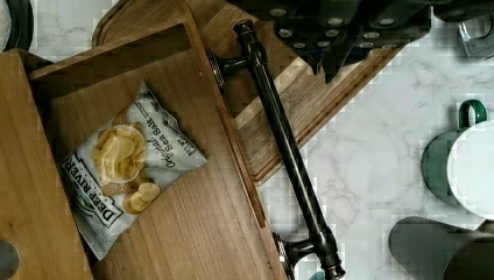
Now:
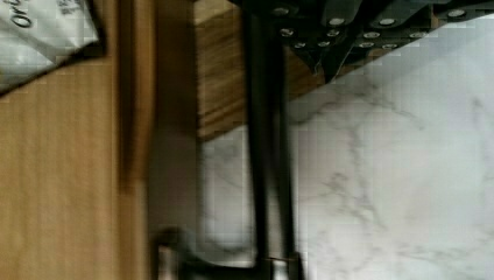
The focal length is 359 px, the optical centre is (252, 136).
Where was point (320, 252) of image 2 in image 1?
[333, 220]
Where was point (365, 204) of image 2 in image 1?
[346, 190]
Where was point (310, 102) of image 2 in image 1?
[305, 148]
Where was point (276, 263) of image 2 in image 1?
[320, 233]
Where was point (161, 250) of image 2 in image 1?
[278, 243]
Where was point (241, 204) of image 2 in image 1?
[288, 209]
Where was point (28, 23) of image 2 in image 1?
[173, 165]
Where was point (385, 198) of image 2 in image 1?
[355, 184]
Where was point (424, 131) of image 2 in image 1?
[364, 146]
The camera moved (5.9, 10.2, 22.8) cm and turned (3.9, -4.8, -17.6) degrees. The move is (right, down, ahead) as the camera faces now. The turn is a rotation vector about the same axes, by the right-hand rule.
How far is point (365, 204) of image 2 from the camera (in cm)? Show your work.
Same point in image 1: (346, 190)
Lens distortion: small
Corrected for the turn = (346, 190) rotated by (-3.9, 4.8, 17.6) degrees = (355, 248)
Shift in y = 248 - 204 = 44 px
Pixels from centre = 248 - 136 = 112 px
Depth = (focal length * move down - pixels from centre * move ahead) / shift = (359 * 10.2 - 112 * 22.8) / 44 = (3661.8 - 2553.6) / 44 = 1108.2 / 44 = 25.2 cm
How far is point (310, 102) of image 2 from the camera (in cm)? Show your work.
Same point in image 1: (305, 148)
Lens distortion: small
Corrected for the turn = (305, 148) rotated by (-3.9, 4.8, 17.6) degrees = (326, 193)
Shift in y = 193 - 102 = 91 px
Pixels from centre = 193 - 136 = 57 px
Depth = (focal length * move down - pixels from centre * move ahead) / shift = (359 * 10.2 - 57 * 22.8) / 91 = (3661.8 - 1299.6) / 91 = 2362.2 / 91 = 26.0 cm
